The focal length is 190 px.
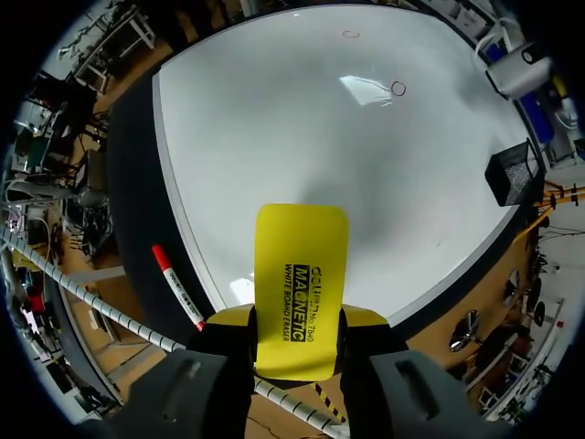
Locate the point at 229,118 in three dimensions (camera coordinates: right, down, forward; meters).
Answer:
(-0.086, -0.135, 0.210)

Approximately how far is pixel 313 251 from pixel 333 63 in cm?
27.7

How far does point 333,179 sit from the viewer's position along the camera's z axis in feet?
0.663

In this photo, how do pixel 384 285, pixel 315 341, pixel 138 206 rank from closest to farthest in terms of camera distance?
pixel 315 341, pixel 384 285, pixel 138 206

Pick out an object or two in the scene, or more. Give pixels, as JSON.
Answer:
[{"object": "black mesh basket", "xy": [512, 175]}]

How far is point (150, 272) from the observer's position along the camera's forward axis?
214 millimetres

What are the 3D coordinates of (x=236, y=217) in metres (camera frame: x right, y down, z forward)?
(-0.067, -0.007, 0.205)

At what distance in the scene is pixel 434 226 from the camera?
0.196m

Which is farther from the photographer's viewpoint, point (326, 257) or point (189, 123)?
point (189, 123)

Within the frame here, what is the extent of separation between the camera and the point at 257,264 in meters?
0.092

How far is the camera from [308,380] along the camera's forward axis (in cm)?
8.6

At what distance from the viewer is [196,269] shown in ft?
0.673

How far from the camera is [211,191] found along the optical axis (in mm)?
207

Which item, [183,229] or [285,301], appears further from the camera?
[183,229]

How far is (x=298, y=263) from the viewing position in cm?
9.3

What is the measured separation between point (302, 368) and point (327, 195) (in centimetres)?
16.3

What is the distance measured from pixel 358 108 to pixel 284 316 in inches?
9.42

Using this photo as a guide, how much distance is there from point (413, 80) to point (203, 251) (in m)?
0.397
